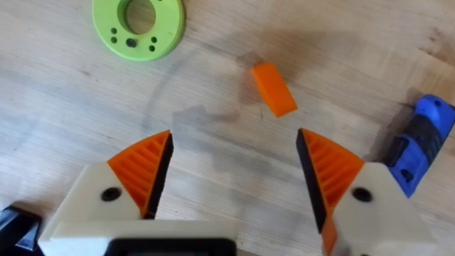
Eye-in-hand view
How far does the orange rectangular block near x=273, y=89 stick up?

I'd say 8.6 cm.

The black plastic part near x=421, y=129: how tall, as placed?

It stands 3.9 cm high.

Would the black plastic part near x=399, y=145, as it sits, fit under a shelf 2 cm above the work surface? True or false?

false

